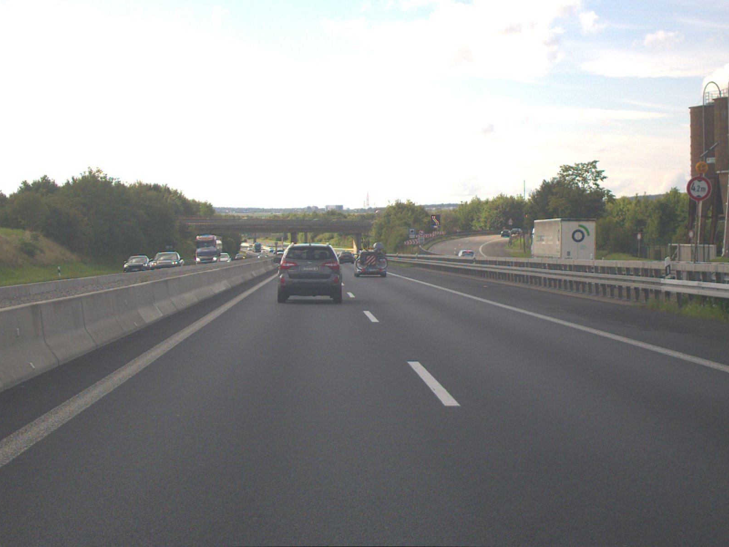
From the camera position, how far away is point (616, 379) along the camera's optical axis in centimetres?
1847

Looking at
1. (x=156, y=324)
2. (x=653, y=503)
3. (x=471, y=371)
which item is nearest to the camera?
(x=653, y=503)

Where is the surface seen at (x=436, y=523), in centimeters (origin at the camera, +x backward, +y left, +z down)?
(-872, -40, 138)

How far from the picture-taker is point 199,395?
16174 millimetres

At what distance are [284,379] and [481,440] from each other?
632 centimetres

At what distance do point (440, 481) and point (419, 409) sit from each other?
443 centimetres

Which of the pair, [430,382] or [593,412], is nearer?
[593,412]

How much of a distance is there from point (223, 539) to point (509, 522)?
174 centimetres

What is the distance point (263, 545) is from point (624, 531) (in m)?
1.97

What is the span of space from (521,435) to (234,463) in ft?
9.15

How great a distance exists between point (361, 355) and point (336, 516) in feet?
43.3

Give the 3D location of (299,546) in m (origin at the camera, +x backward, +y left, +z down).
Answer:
(-8.08, 0.34, 1.40)

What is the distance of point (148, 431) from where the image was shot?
507 inches

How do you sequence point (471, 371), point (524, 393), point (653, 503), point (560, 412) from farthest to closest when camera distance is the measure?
point (471, 371)
point (524, 393)
point (560, 412)
point (653, 503)

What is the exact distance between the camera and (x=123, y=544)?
8.00 metres

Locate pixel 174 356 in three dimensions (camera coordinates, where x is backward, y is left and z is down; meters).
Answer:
(-21.88, 2.66, 1.16)

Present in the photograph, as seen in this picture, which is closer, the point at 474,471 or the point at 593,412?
the point at 474,471

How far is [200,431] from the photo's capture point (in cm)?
1304

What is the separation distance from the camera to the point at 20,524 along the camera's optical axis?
8.57 metres

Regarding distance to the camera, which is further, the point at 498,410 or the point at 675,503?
the point at 498,410

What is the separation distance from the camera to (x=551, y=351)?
23.4 meters

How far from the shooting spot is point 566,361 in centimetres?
2123

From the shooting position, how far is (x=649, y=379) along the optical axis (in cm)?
1838
